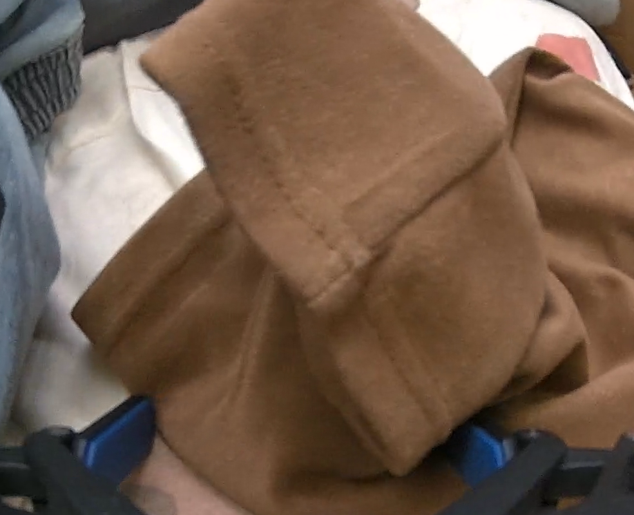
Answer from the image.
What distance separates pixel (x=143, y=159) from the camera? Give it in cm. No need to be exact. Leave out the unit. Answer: 21
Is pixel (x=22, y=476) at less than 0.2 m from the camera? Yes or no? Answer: Yes.
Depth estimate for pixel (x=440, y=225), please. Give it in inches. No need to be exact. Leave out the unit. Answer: 4
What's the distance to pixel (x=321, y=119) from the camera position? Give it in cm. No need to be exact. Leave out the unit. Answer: 9
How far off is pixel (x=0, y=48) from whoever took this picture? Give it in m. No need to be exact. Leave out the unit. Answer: 0.18
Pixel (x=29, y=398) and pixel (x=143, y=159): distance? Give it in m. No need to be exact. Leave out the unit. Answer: 0.12
